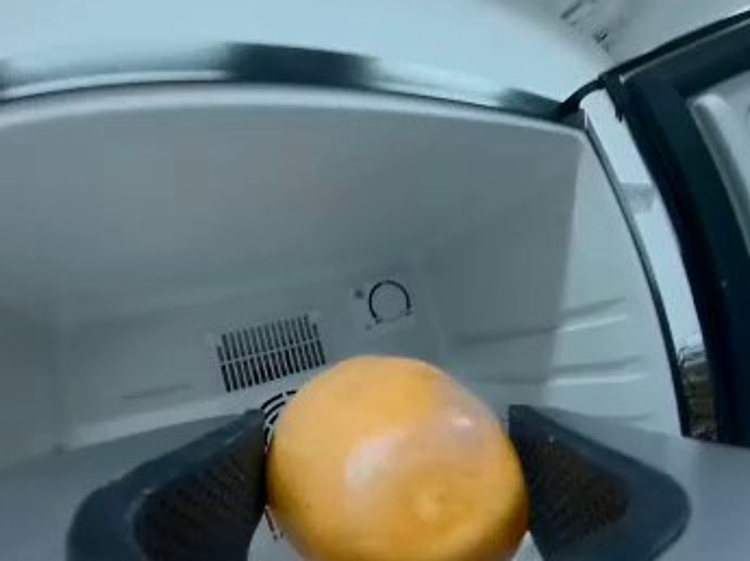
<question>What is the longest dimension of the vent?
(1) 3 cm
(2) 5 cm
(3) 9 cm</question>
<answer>3</answer>
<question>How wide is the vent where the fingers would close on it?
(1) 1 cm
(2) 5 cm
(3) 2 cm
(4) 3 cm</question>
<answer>2</answer>
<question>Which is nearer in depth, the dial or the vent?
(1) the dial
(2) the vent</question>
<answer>2</answer>
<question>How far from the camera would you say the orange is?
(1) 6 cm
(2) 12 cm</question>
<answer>1</answer>
